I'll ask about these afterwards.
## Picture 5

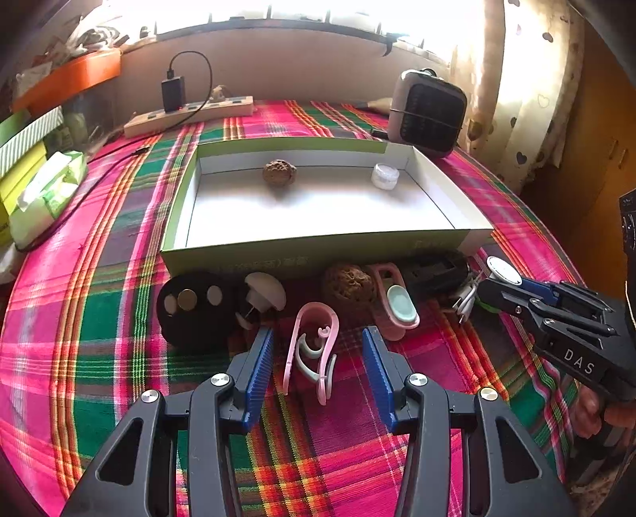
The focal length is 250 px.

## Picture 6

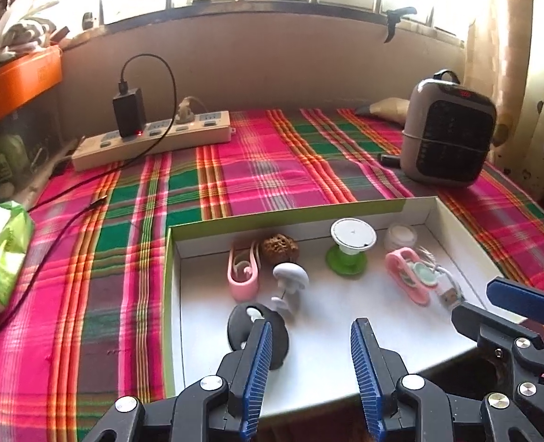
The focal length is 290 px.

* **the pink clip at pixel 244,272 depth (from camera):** 20.1 centimetres
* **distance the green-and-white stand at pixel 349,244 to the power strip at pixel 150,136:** 32.7 centimetres
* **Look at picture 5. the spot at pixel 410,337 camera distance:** 13.7 centimetres
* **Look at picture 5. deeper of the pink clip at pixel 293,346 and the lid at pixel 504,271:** the lid
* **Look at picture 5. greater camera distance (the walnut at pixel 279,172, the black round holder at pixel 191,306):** the walnut
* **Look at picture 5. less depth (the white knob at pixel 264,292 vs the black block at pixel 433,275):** the white knob
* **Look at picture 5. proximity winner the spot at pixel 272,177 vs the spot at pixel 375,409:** the spot at pixel 375,409
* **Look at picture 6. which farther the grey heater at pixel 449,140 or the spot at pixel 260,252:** the grey heater at pixel 449,140
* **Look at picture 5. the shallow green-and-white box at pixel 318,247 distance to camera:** 13.3 centimetres
